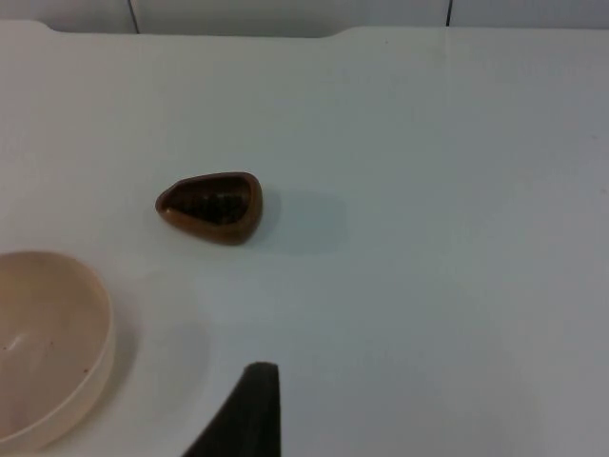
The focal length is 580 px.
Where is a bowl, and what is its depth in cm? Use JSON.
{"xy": [48, 343], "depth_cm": 44.7}
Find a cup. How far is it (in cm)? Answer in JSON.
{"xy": [211, 206], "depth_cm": 51.8}
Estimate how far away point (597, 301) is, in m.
0.455
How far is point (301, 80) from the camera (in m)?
0.661
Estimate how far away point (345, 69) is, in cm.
67.1
